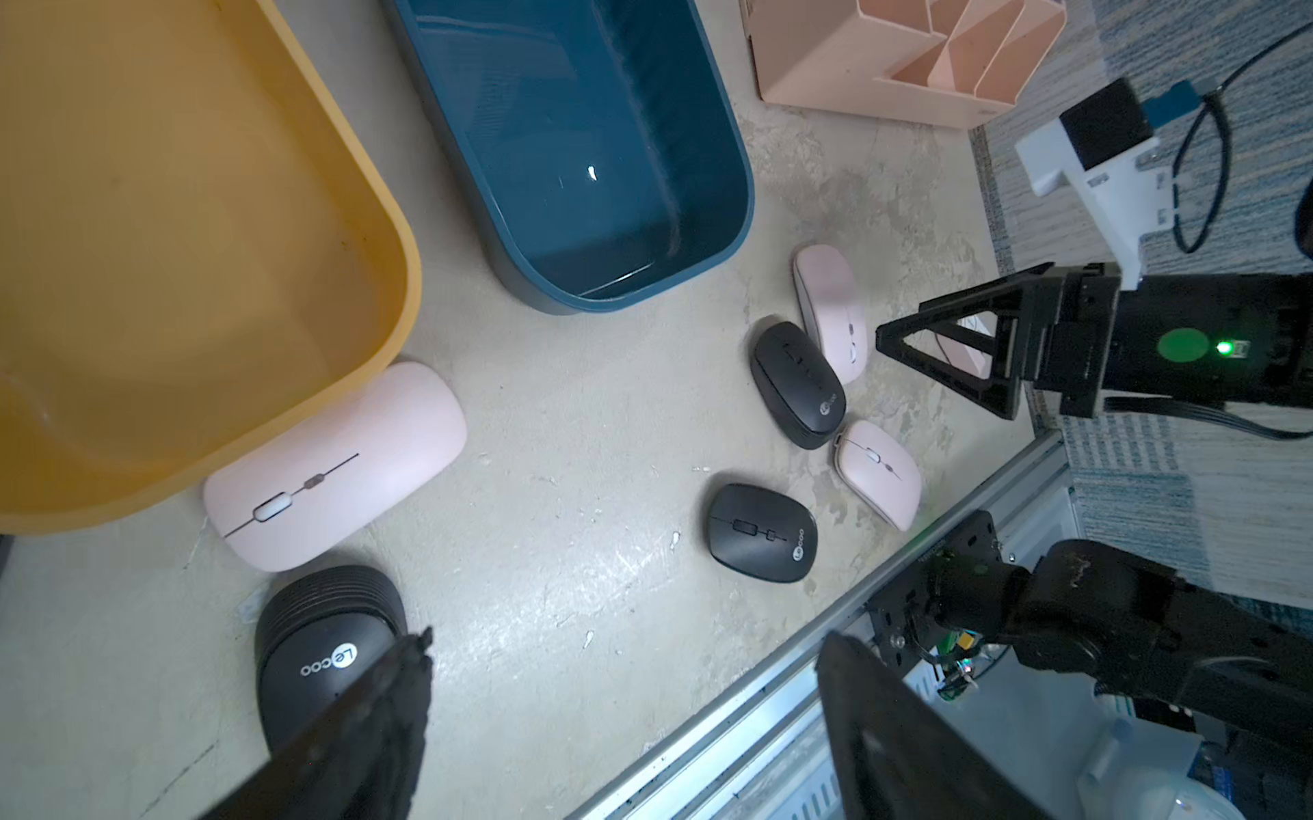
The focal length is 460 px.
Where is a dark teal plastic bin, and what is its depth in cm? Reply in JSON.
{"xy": [576, 104], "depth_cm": 29.4}
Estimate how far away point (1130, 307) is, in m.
0.227
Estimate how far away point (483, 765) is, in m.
0.247
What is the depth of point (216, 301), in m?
0.208
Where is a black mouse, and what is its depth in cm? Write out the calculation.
Position in the image: (759, 525)
Edge pixels: (748, 574), (775, 493)
Size in the image = sqrt((775 - 748)^2 + (574 - 493)^2) = 85 px
True size ≈ 5.7 cm
Depth = focal length * true size / size in the image = 460 * 5.7 / 85 = 30.8 cm
